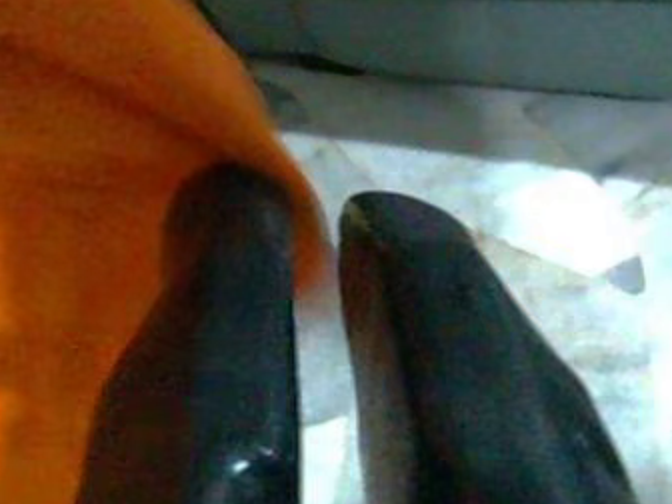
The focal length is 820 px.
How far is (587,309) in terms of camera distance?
0.938 m

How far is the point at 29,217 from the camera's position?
110mm

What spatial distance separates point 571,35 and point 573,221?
22.3 centimetres

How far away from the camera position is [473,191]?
1048mm

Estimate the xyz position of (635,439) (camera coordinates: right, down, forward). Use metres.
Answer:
(0.296, 0.184, 0.857)

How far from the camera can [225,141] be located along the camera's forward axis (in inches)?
3.47

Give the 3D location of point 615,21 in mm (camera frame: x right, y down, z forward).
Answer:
(318, -265, 931)

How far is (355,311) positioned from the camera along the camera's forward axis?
81 millimetres

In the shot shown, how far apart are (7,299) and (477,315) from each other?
0.235 ft

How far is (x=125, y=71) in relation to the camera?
0.086 m

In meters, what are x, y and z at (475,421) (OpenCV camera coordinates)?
(0.010, 0.012, 0.061)

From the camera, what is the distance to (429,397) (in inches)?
2.48

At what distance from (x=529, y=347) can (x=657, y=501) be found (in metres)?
0.837

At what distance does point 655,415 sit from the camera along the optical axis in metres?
0.869

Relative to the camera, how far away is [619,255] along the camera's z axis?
0.967 meters

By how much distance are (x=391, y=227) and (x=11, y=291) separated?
0.061 meters
